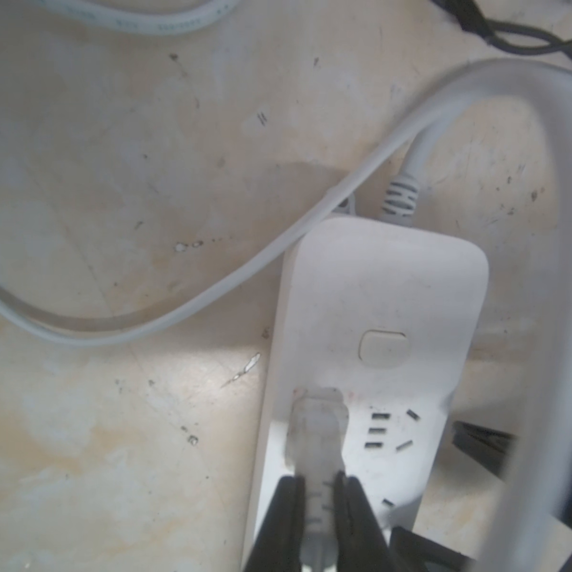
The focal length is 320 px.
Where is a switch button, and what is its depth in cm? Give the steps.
Location: (383, 349)
Edge pixels: (382, 368), (386, 331)
Size in the image = sqrt((386 - 382)**2 + (368 - 331)**2) = 37 px
True size ~ 1.2 cm
Distance = focal length * true size / size in the image = 320 * 1.2 / 37 = 10.4 cm
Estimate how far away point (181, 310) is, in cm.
11.9
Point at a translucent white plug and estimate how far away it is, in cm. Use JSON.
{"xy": [318, 431], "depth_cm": 9.7}
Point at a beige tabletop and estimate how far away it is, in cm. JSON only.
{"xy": [39, 174], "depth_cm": 9.8}
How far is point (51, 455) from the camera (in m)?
0.12
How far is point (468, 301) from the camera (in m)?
0.11
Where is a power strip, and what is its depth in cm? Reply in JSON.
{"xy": [385, 288], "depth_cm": 10.1}
